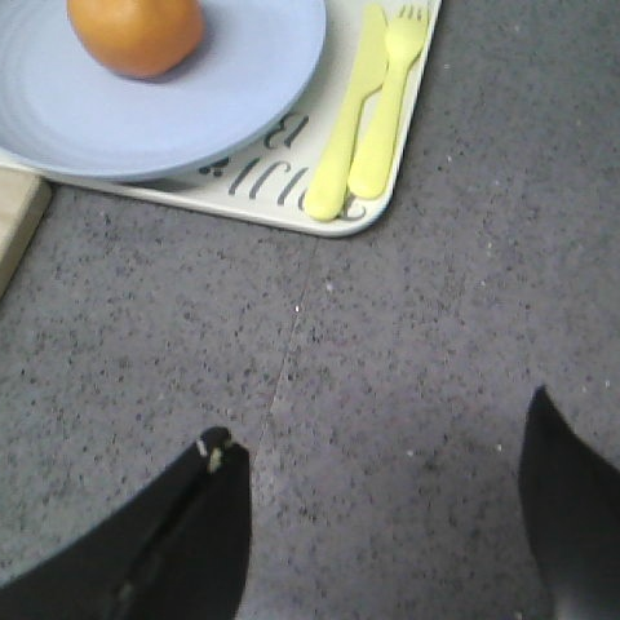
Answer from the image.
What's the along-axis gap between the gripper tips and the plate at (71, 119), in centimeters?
30.2 cm.
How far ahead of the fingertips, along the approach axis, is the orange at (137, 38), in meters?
0.281 m.
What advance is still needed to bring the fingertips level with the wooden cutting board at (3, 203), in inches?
9.6 in.
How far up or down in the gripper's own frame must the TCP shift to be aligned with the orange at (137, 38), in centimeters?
Up 7.9 cm.
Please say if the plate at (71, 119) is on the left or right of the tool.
Left.
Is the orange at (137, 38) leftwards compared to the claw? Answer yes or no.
Yes.
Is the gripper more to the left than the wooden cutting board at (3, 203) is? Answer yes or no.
No.
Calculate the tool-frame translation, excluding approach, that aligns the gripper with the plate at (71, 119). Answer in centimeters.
Left 18.5 cm, then up 3.4 cm.
